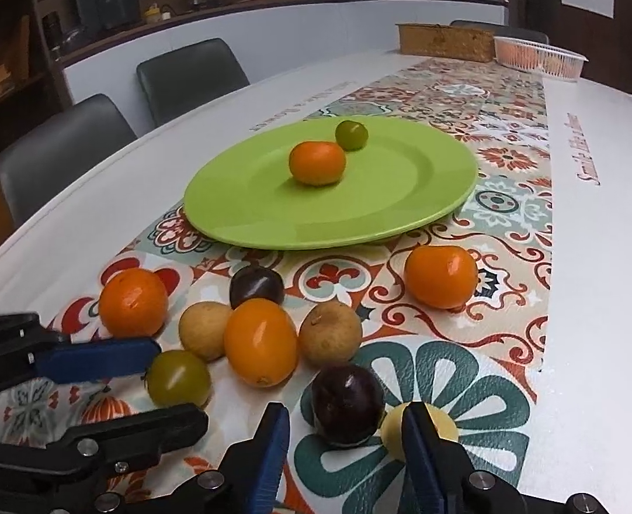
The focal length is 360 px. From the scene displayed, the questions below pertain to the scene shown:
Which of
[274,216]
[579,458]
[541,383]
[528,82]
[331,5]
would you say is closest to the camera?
[579,458]

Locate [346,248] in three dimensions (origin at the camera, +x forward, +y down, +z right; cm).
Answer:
(21.4, -0.5, 1.8)

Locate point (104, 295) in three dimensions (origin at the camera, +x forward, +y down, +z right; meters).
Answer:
(0.169, 0.016, -0.114)

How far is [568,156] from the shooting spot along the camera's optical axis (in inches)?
11.77

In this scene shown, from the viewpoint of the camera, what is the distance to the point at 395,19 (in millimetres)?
1641

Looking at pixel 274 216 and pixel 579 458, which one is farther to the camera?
pixel 274 216

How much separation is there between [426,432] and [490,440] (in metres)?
0.04

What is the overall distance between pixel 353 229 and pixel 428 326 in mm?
68

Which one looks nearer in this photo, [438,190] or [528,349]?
[528,349]

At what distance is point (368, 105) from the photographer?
0.46 m

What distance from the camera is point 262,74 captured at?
1.40 metres

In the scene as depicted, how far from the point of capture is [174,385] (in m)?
0.13

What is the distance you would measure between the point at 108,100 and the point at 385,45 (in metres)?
1.55

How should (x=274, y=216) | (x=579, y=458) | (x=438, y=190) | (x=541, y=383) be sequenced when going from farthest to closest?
(x=274, y=216), (x=438, y=190), (x=541, y=383), (x=579, y=458)

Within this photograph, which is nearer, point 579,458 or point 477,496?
point 477,496

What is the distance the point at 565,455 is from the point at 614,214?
0.709ft

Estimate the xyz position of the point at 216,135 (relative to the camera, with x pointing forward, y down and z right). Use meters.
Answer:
(0.450, -0.165, -0.133)

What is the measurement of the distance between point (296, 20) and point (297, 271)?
1716mm

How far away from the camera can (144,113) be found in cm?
100.2

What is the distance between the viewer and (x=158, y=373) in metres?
0.13

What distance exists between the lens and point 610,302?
150mm

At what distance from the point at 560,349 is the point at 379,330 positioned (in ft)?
0.29

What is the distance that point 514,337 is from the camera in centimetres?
14.6
